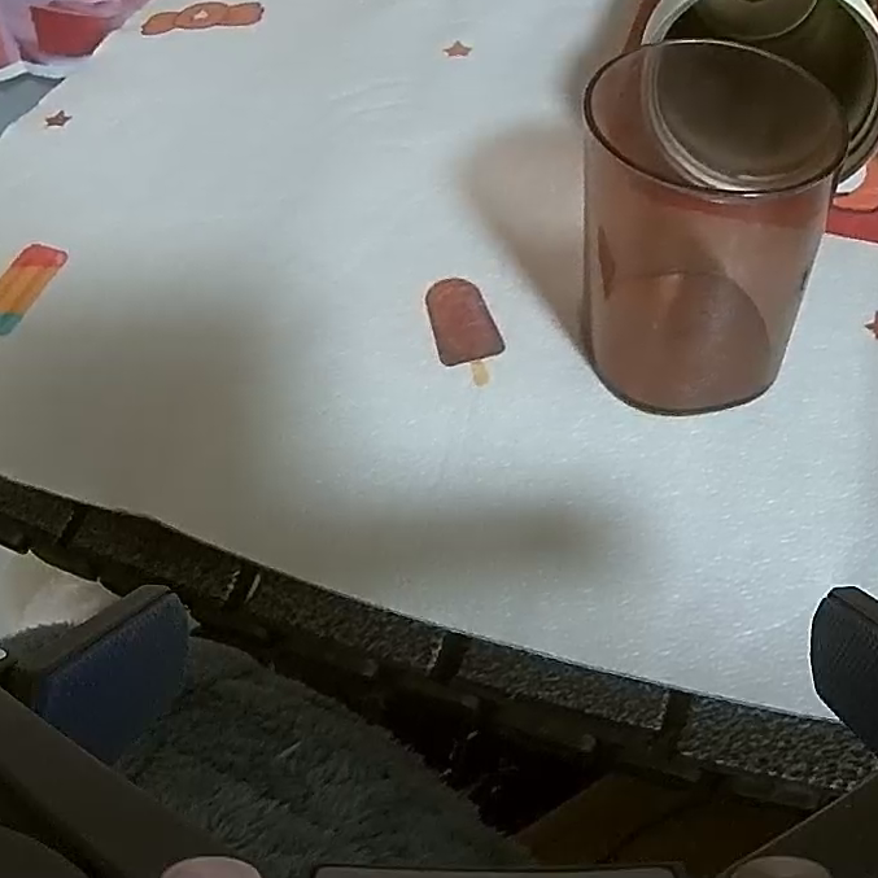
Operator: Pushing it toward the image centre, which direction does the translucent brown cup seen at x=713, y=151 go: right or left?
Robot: left
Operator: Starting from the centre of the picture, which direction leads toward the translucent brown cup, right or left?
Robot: right
